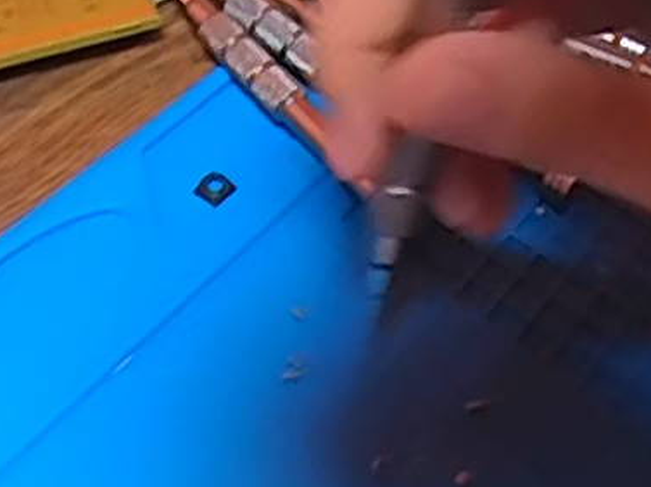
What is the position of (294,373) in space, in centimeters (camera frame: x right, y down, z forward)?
(-0.6, 2.6, 21.2)

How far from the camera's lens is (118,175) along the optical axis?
0.790 feet

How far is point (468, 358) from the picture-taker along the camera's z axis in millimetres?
217

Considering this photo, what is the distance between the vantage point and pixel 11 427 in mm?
204

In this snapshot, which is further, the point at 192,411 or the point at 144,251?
the point at 144,251

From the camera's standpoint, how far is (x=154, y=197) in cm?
23.7

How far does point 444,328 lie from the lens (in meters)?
0.221

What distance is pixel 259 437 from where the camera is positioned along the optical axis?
205 mm

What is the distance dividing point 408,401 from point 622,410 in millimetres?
43

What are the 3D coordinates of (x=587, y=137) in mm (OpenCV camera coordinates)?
(38, -15, 147)

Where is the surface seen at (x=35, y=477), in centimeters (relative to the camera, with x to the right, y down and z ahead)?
(-5.4, 4.3, 19.9)

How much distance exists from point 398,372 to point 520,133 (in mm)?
78

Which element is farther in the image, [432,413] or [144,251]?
[144,251]

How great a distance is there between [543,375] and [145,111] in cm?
11.4

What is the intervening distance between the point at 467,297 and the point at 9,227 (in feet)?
0.336

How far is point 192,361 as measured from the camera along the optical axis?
0.701 ft

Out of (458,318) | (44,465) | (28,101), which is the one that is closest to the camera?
(44,465)

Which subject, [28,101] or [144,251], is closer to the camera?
[144,251]

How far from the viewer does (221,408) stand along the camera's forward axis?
0.208 m

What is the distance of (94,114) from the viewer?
0.254 m

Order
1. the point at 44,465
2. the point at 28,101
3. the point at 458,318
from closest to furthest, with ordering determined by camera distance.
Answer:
1. the point at 44,465
2. the point at 458,318
3. the point at 28,101

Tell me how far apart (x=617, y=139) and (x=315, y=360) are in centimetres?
8.9
